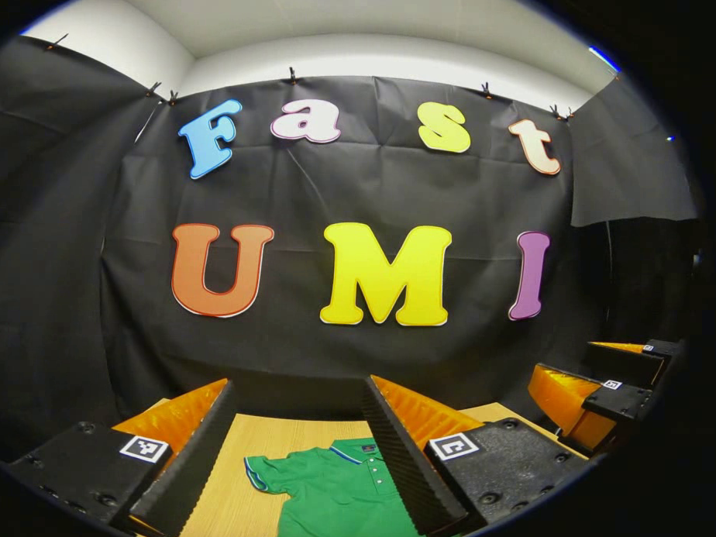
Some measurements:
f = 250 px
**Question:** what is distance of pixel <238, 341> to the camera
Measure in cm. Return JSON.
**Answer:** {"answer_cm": 53.4}

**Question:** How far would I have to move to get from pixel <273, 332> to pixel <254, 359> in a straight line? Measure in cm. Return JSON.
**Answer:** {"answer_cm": 9.9}

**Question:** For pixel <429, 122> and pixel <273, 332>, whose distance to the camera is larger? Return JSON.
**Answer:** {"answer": "pixel <429, 122>"}

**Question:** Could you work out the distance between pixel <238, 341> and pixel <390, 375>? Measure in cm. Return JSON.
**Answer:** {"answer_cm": 41.6}

